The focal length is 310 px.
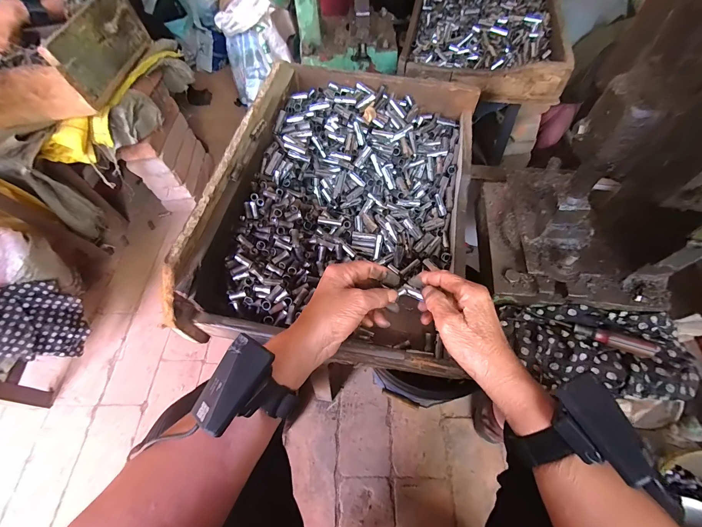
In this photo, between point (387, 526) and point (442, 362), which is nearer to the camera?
point (442, 362)

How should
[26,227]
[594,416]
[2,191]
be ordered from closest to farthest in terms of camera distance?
[594,416], [2,191], [26,227]

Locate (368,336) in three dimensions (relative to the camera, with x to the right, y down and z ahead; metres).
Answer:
(0.023, 0.099, 0.420)

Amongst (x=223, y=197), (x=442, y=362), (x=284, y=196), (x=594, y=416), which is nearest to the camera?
(x=594, y=416)

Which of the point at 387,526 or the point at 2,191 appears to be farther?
the point at 2,191

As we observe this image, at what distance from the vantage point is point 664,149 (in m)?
0.256

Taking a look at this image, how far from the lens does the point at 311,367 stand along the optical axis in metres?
0.299

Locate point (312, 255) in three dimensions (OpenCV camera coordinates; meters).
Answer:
(-0.057, -0.012, 0.454)

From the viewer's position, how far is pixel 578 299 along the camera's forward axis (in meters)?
0.408

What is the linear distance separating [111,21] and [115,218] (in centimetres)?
54.7

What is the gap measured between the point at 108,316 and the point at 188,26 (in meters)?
1.302

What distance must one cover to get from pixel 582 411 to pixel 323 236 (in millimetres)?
353

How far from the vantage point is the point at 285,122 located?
0.515 metres

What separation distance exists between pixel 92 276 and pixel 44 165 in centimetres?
34.3

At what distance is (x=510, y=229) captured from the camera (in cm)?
45.6

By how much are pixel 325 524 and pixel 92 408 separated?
62.1cm

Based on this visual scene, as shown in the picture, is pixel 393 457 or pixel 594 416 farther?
pixel 393 457

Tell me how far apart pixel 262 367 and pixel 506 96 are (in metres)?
0.679

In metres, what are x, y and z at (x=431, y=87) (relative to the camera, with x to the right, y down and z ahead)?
(0.144, -0.312, 0.549)

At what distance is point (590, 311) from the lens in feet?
1.341

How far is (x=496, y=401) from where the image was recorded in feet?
0.914

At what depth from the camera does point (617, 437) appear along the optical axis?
21.9 cm

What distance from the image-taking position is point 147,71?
82.9cm
